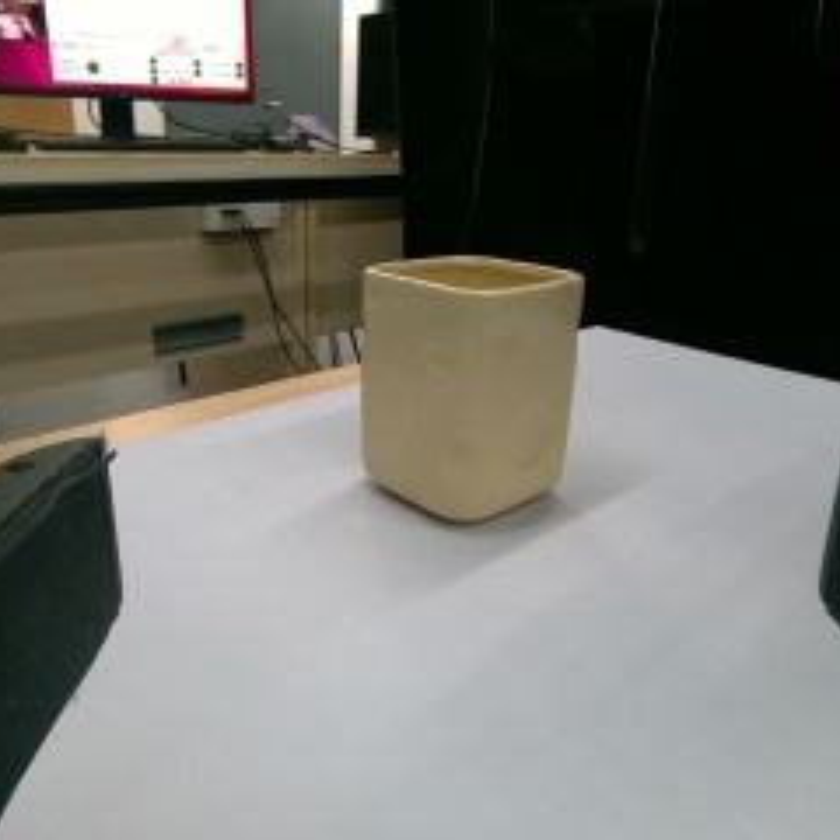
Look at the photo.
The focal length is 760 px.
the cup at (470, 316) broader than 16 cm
No.
